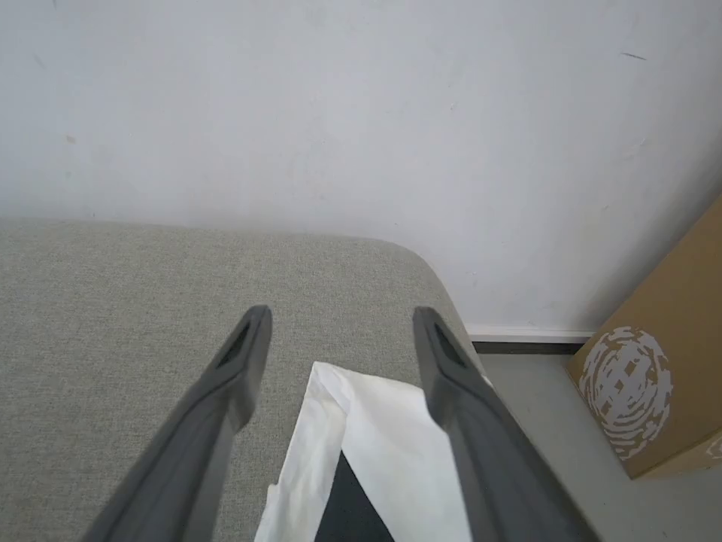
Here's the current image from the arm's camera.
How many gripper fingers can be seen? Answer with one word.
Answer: Two
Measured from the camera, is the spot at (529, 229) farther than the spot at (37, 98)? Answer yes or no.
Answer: Yes.
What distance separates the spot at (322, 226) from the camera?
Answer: About 22.3 inches.
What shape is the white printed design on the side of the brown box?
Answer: It is roughly circular, made up of broken curved lines.
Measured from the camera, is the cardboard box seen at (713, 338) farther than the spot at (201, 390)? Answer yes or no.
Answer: Yes.
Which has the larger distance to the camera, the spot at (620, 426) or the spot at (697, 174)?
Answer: The spot at (620, 426).
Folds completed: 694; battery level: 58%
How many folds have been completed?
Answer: 694 folds
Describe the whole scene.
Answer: A gripper reaches over a grey fabric-like surface with a rounded corner, where a piece of white material with a dark patch is lying. Behind it is a plain pale wall with a few small marks. On the right, a brown cardboard box with a white printed design stands at an angle near a grey floor.
